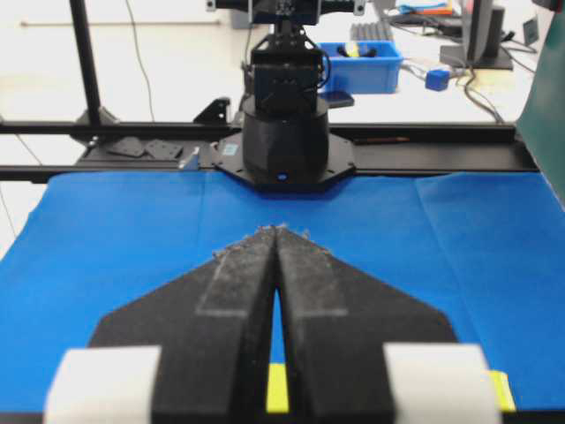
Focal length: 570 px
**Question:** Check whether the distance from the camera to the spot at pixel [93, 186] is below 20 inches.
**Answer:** nope

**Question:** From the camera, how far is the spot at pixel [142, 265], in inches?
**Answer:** 24.7 inches

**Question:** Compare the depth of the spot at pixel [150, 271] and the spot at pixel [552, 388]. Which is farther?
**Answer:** the spot at pixel [150, 271]

